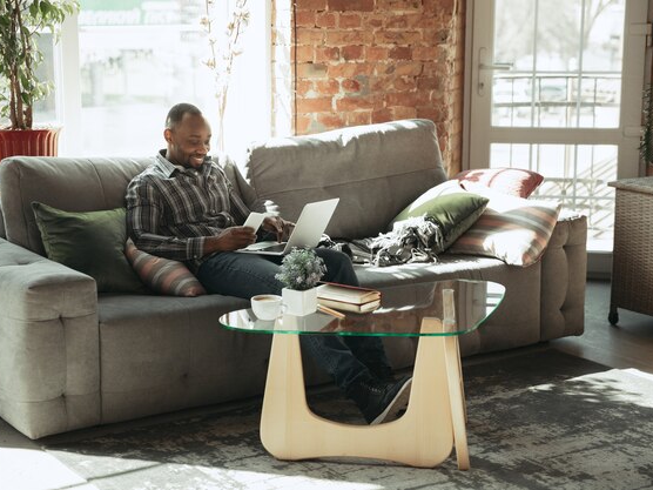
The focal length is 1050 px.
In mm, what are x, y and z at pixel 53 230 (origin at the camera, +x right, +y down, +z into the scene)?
(-1015, -52, 3895)

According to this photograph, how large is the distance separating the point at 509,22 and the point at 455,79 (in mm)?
422

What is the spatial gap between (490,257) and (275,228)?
96cm

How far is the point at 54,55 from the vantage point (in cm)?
501

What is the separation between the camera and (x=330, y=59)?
17.4 feet

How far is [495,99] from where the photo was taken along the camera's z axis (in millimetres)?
5896

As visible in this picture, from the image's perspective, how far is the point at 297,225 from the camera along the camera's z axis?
3.71 meters

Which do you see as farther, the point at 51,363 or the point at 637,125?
the point at 637,125

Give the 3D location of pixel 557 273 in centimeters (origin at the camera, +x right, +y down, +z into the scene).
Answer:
(101, 12, 463)

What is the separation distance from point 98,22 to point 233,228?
1771mm

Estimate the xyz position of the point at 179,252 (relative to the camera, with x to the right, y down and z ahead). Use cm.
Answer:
(-56, 3, 397)

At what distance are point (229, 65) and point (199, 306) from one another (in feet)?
6.41

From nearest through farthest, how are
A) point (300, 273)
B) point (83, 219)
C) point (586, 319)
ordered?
1. point (300, 273)
2. point (83, 219)
3. point (586, 319)

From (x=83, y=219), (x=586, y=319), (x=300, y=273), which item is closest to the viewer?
(x=300, y=273)

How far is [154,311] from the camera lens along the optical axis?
3645mm

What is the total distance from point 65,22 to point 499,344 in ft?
8.25

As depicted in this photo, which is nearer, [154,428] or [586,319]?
[154,428]

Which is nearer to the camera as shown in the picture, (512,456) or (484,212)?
(512,456)

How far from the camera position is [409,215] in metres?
4.65

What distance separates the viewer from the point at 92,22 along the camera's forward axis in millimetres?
5176

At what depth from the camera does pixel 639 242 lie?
4911mm

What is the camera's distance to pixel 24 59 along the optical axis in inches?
175

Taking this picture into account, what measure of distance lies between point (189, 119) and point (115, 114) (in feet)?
4.49
